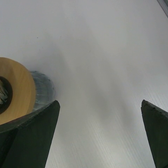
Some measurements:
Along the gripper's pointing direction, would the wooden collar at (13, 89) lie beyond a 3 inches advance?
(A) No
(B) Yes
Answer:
(A) No
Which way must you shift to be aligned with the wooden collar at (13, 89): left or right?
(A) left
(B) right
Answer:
(A) left
